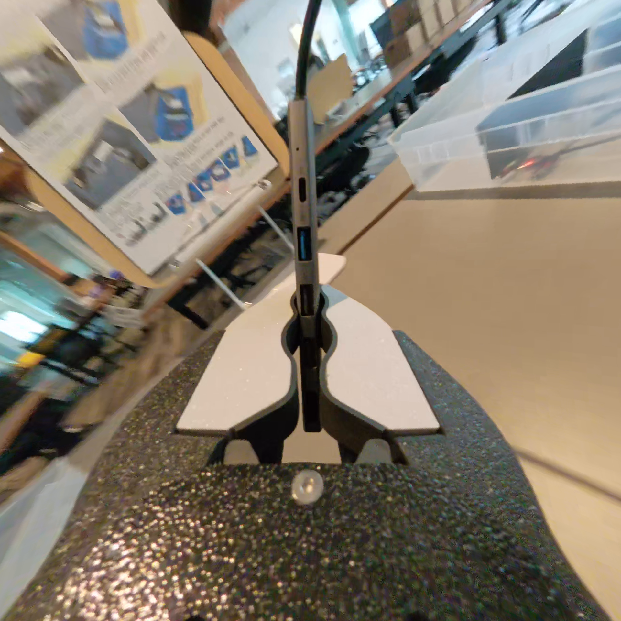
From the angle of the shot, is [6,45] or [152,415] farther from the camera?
[6,45]

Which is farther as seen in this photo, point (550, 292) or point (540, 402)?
point (550, 292)

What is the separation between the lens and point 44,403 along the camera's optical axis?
2.239 m

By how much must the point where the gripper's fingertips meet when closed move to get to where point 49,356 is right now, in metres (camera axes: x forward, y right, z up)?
(3.256, -3.398, -0.617)

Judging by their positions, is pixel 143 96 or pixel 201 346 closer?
pixel 201 346

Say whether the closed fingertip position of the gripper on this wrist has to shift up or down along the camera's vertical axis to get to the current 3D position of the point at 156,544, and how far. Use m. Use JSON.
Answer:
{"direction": "down", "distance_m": 0.049}

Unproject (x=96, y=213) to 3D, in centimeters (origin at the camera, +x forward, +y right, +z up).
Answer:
(39.2, -32.2, 14.5)

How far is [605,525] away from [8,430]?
2.696 metres

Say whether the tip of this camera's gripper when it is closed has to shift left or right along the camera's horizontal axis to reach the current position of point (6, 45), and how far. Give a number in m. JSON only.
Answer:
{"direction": "left", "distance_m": 0.387}

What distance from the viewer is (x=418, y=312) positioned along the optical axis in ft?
0.917

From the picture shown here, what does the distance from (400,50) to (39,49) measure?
8.197 ft

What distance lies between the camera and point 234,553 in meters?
0.041

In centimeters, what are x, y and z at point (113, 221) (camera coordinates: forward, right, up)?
(39.9, -30.2, 13.7)

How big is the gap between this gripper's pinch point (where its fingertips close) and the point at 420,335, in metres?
0.164

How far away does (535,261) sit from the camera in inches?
9.46

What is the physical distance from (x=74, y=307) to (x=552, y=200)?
440.9 cm

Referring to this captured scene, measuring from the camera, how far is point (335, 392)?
7.2 centimetres

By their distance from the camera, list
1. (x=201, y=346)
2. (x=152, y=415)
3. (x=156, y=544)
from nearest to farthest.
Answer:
(x=156, y=544) < (x=152, y=415) < (x=201, y=346)

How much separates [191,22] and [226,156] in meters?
5.772

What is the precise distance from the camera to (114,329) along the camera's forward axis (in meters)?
4.235

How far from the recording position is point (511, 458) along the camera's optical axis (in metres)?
0.057

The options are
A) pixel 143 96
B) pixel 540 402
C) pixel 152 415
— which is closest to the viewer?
pixel 152 415

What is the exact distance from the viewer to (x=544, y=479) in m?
0.148

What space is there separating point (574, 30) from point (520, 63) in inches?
2.46

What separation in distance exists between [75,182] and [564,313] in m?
0.595

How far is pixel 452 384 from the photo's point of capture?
0.074 m

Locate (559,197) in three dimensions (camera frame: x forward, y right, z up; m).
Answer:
(0.274, 0.262, 0.119)
